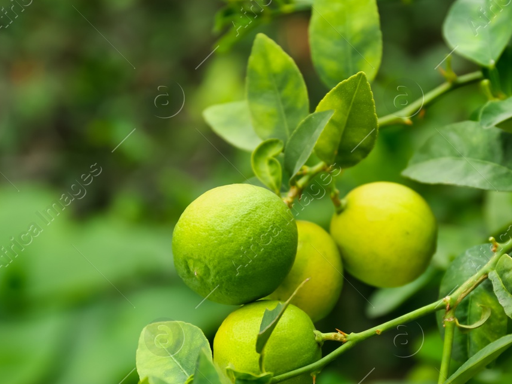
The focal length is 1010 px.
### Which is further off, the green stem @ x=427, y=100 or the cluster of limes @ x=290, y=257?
The green stem.

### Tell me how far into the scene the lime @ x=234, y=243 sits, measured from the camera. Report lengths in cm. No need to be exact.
36 cm.

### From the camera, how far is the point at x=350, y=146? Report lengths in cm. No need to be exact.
40 cm.

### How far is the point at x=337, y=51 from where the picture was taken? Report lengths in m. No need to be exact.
0.43 m.

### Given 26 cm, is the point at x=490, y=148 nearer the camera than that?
No.

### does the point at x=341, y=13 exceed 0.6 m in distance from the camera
No.

